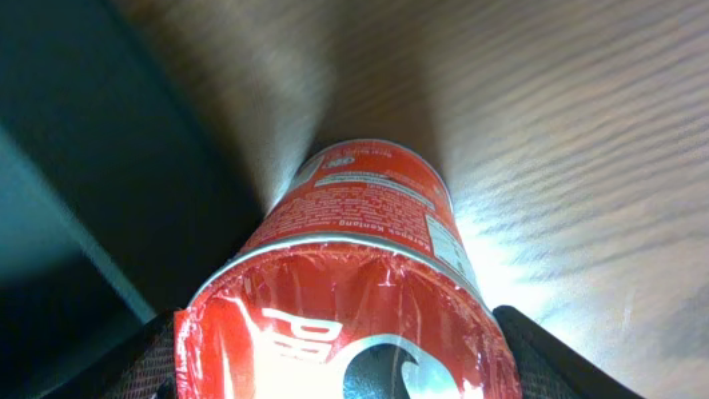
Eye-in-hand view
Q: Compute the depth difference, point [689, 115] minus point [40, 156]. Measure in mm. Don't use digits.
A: fifty-two millimetres
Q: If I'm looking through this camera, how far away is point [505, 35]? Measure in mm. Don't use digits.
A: one hundred fifty millimetres
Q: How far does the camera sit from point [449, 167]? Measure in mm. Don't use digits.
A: one hundred sixty-nine millimetres
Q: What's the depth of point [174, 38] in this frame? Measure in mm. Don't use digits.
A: one hundred sixty-three millimetres
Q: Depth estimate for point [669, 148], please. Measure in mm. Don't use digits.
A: one hundred fifty-seven millimetres
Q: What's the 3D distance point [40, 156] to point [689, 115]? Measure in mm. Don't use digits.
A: one hundred ninety-nine millimetres
